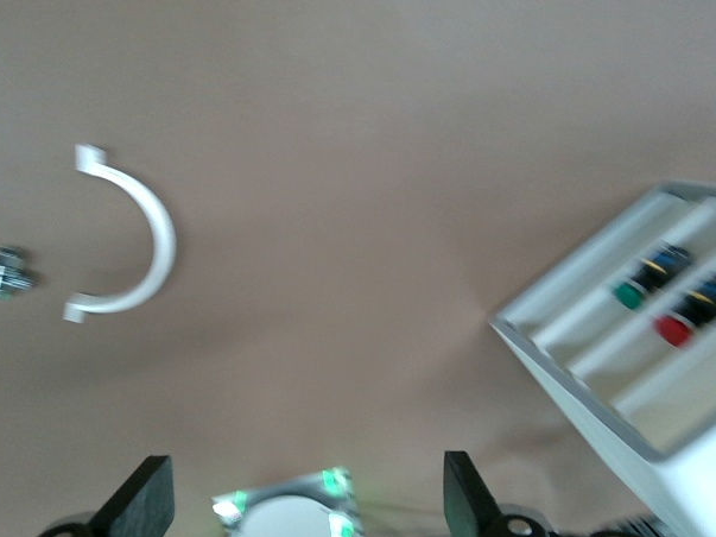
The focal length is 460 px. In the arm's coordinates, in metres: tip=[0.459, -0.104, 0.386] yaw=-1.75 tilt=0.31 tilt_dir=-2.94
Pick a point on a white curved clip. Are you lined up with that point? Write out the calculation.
White curved clip: pixel (89, 157)
Spot straight below the gripper: (288, 219)
Offset right in the image ~ -0.198 m
Offset up in the image ~ 0.077 m
Image right, in the arm's axes = (cos(yaw), sin(yaw)) = (cos(-1.75), sin(-1.75)) = (-0.178, -0.984)
Image up, in the arm's axes = (-sin(yaw), cos(yaw)) = (0.984, -0.178)
Move = offset right * image right + offset up * image up = -0.198 * (-0.178, -0.984) + 0.077 * (0.984, -0.178) = (0.111, 0.181) m
Goal = tip + move = (0.459, -0.104) + (0.111, 0.181) = (0.570, 0.077) m
Distance to move = sqrt(0.111**2 + 0.181**2) = 0.212 m
Lined up (within 0.02 m)? 0.212 >= 0.02, so no
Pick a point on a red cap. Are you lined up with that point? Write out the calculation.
Red cap: pixel (670, 327)
Spot straight below the gripper: (288, 219)
Offset right in the image ~ 0.362 m
Offset up in the image ~ -0.083 m
Image right, in the arm's axes = (cos(yaw), sin(yaw)) = (cos(-1.75), sin(-1.75)) = (-0.178, -0.984)
Image up, in the arm's axes = (-sin(yaw), cos(yaw)) = (0.984, -0.178)
Move = offset right * image right + offset up * image up = 0.362 * (-0.178, -0.984) + (-0.083) * (0.984, -0.178) = (-0.146, -0.341) m
Goal = tip + move = (0.459, -0.104) + (-0.146, -0.341) = (0.313, -0.445) m
Distance to move = sqrt((-0.146)**2 + (-0.341)**2) = 0.371 m
Lined up (within 0.02 m)? 0.371 >= 0.02, so no
